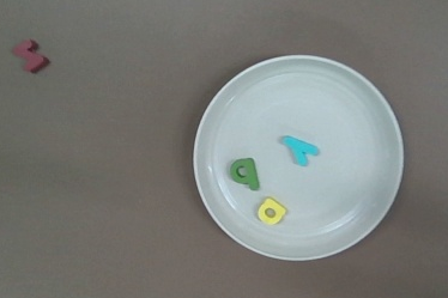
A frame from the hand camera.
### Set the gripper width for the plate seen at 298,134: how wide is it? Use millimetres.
199

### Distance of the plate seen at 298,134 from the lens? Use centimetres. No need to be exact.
45

